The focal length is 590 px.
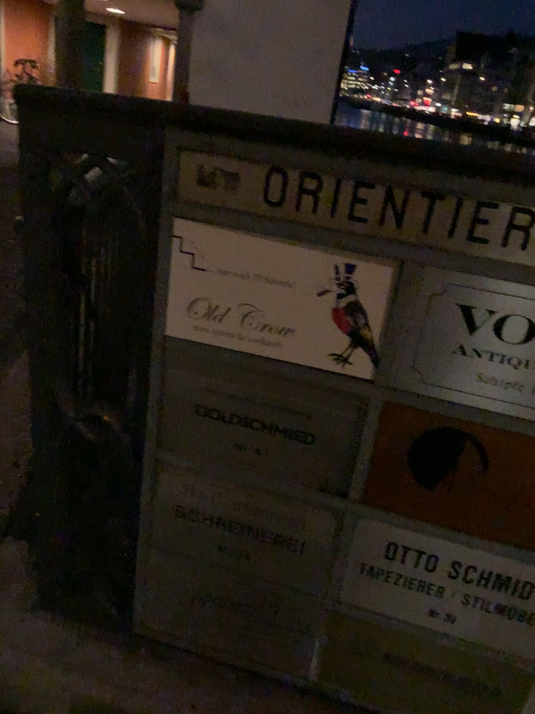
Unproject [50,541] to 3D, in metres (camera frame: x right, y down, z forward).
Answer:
(-0.46, 0.40, 1.24)

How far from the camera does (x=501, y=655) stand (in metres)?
0.95

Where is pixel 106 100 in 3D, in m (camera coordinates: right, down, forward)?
(-0.22, -0.35, 0.83)

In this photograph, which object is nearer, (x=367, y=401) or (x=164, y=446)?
(x=367, y=401)

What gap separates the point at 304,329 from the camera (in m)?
0.85

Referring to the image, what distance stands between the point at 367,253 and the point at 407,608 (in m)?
0.58

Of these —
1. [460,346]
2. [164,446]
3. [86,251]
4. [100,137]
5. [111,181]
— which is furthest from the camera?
[86,251]

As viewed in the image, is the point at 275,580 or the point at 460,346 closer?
the point at 460,346

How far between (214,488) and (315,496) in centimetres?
17

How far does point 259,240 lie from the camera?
0.82 m

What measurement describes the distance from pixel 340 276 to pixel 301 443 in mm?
277

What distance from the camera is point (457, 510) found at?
2.87 ft

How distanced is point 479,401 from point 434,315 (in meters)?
0.14

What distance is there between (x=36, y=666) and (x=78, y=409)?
1.68 feet

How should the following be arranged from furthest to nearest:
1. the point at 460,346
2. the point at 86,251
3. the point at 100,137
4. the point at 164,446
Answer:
the point at 86,251 → the point at 164,446 → the point at 100,137 → the point at 460,346

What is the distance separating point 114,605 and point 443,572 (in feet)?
2.88

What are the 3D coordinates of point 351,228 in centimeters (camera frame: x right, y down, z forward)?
(11, -16, 78)

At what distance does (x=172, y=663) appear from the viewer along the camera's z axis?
3.76 ft

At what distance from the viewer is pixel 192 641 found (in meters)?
1.13

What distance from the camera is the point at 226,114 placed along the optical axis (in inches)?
30.6

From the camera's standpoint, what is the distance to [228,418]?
3.09 feet

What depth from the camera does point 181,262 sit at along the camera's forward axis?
0.86m

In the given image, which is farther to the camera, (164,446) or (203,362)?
(164,446)
